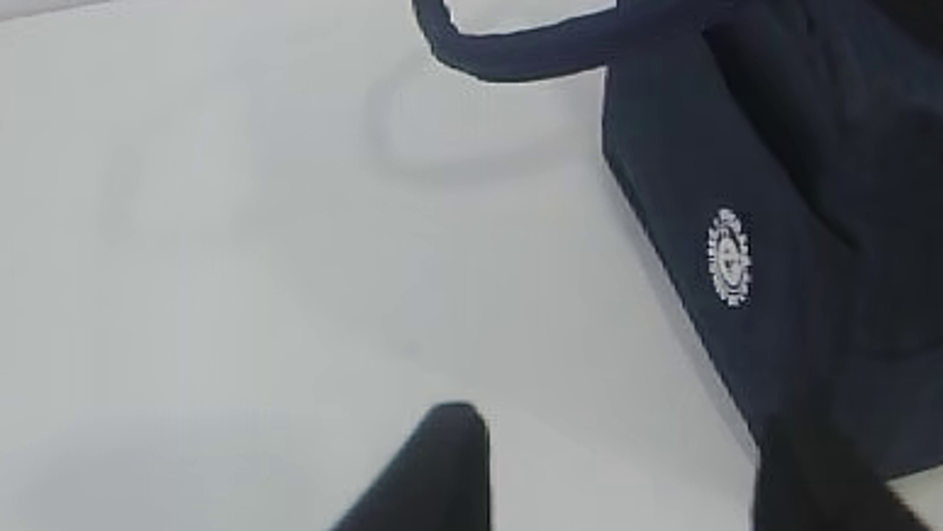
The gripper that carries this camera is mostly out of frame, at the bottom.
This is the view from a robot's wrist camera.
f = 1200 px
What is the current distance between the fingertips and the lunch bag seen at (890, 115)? 230 millimeters
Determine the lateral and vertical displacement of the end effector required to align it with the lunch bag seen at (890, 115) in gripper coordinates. 77 millimeters right, 28 millimeters down
